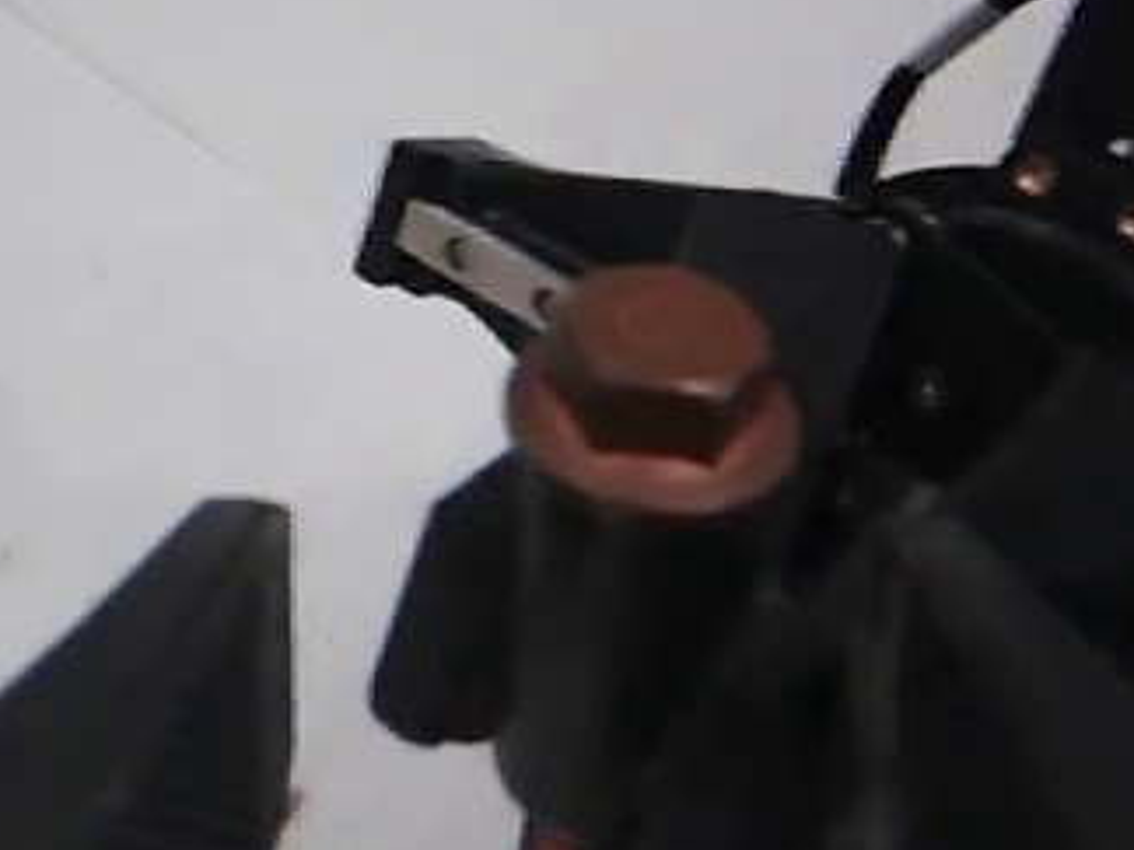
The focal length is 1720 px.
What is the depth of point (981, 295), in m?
0.183
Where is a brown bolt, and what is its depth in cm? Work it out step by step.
Location: (652, 407)
Edges: (509, 391), (785, 391)
Size in pixels = 785 - 509 = 276 px
Physical size ≈ 2.0 cm
Depth = focal length * physical size / size in pixels = 1720 * 2.0 / 276 = 12.5 cm
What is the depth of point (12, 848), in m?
0.074
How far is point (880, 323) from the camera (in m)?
0.177
